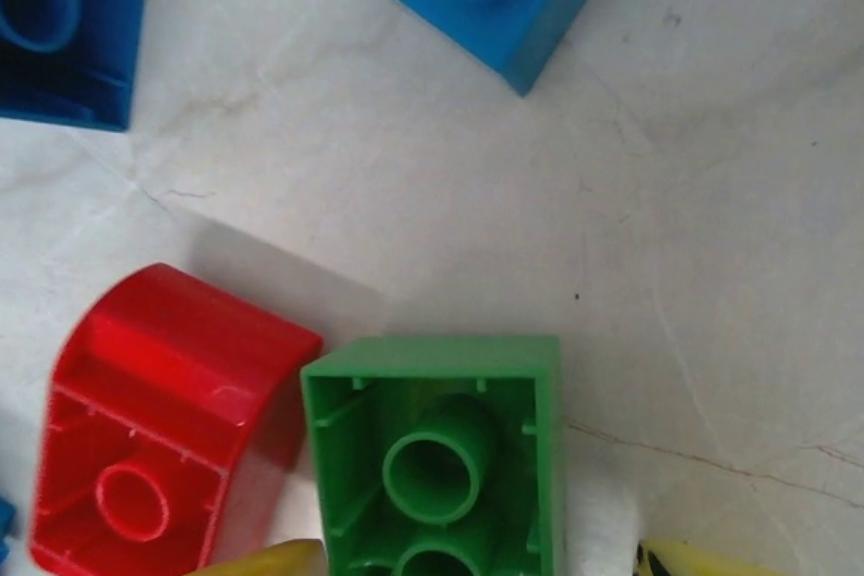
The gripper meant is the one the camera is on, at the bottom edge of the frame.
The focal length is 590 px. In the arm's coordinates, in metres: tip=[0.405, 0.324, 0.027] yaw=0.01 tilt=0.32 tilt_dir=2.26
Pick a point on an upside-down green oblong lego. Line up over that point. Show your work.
Upside-down green oblong lego: pixel (440, 512)
Going straight down, the gripper lands at: (479, 570)
Offset right in the picture ≈ -0.003 m
Offset up in the picture ≈ 0.015 m
Picture right, in the arm's axes = (cos(yaw), sin(yaw)) = (cos(0.01), sin(0.01)) = (1.000, 0.010)
Picture up, in the arm's axes = (-sin(yaw), cos(yaw)) = (-0.010, 1.000)
Move = offset right × picture right + offset up × picture up = -0.003 × (1.000, 0.010) + 0.015 × (-0.010, 1.000) = (-0.003, 0.015) m
New position = tip + move = (0.405, 0.324) + (-0.003, 0.015) = (0.402, 0.339) m
Length of the move = √((-0.003)² + 0.015²) = 0.015 m
Lined up before the move (within 0.02 m)? 0.015 < 0.02, so yes
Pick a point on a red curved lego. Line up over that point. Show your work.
Red curved lego: pixel (148, 421)
Going straight down, the gripper lands at: (479, 570)
Offset right in the picture ≈ -0.046 m
Offset up in the picture ≈ 0.026 m
Picture right, in the arm's axes = (cos(yaw), sin(yaw)) = (cos(0.01), sin(0.01)) = (1.000, 0.010)
Picture up, in the arm's axes = (-sin(yaw), cos(yaw)) = (-0.010, 1.000)
Move = offset right × picture right + offset up × picture up = -0.046 × (1.000, 0.010) + 0.026 × (-0.010, 1.000) = (-0.046, 0.026) m
New position = tip + move = (0.405, 0.324) + (-0.046, 0.026) = (0.359, 0.350) m
Length of the move = √((-0.046)² + 0.026²) = 0.053 m
Lined up before the move (within 0.02 m)? 0.053 ≥ 0.02, so no
